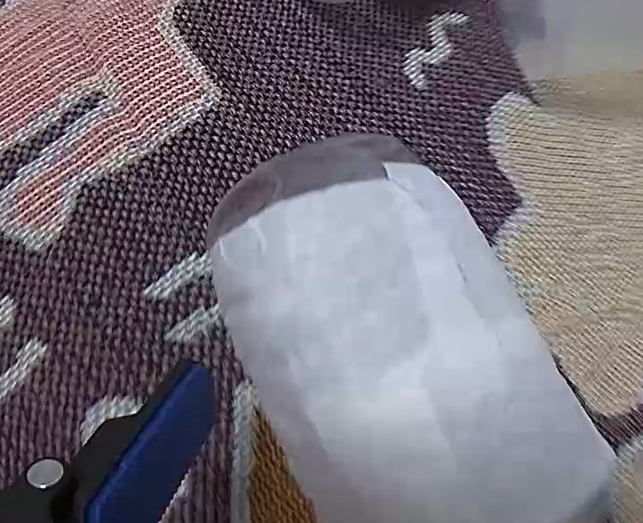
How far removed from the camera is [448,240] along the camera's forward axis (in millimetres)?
111

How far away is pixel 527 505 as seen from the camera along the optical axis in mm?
90

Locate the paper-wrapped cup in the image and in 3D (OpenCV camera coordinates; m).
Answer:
(402, 376), at (0.014, 0.021, 0.098)

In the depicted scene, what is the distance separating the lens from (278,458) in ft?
0.491

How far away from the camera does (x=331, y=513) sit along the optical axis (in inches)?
4.10

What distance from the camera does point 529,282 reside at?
7.00 inches

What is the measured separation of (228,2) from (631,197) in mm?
182

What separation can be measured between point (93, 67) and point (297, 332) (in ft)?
0.450

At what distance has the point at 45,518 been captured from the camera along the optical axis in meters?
0.066

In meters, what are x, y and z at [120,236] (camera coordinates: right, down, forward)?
(-0.063, -0.007, 0.163)

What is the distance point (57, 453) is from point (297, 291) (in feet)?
0.317

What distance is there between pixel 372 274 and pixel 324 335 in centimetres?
1.5

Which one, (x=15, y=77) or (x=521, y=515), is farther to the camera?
(x=15, y=77)

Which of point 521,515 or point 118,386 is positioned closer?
point 521,515

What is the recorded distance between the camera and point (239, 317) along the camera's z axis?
0.373 ft

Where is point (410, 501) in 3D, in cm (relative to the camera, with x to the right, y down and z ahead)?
(1.5, 4.4, 9.3)

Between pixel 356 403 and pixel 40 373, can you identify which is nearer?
pixel 356 403

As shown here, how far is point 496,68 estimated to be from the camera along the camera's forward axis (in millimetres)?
206
